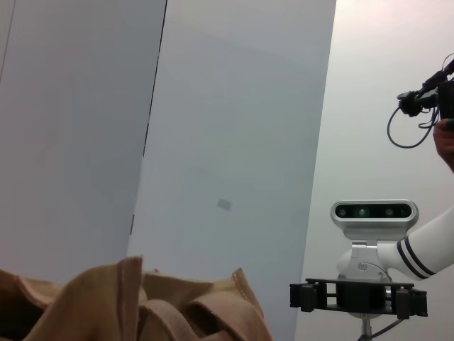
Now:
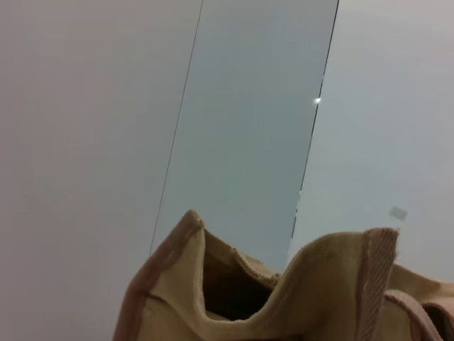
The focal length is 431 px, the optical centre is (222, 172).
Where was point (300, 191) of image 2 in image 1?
[138, 190]
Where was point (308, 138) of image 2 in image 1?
[143, 139]
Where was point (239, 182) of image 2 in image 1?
[69, 188]
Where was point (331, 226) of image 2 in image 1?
[168, 221]
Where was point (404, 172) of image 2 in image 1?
[229, 168]
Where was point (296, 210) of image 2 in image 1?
[135, 209]
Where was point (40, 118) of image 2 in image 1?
out of view
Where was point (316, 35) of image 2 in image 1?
[143, 40]
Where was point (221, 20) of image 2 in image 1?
[36, 26]
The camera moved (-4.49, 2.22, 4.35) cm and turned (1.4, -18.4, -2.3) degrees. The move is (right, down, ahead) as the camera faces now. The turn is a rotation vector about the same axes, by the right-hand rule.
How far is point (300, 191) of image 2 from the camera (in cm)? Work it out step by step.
In image 1: (138, 190)
Lens distortion: small
With the camera's turn undone = (138, 190) rotated by (-1.4, 18.4, 2.3) degrees = (277, 200)
Parallax in x = 277 - 300 = -23 px
Pixels from centre = 277 - 222 = 55 px
Depth = (focal length * move right - pixels from centre * move ahead) / parallax = (431 * (-4.49) - 55 * 4.35) / (-23) = (-1935.19 - 239.25) / (-23) = -2174.44 / (-23) = 94.5 cm
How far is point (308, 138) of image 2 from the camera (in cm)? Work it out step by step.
In image 1: (143, 139)
Lens distortion: small
With the camera's turn undone = (143, 139) rotated by (-1.4, 18.4, 2.3) degrees = (284, 150)
Parallax in x = 284 - 308 = -24 px
Pixels from centre = 284 - 222 = 62 px
Depth = (focal length * move right - pixels from centre * move ahead) / parallax = (431 * (-4.49) - 62 * 4.35) / (-24) = (-1935.19 - 269.7) / (-24) = -2204.89 / (-24) = 91.9 cm
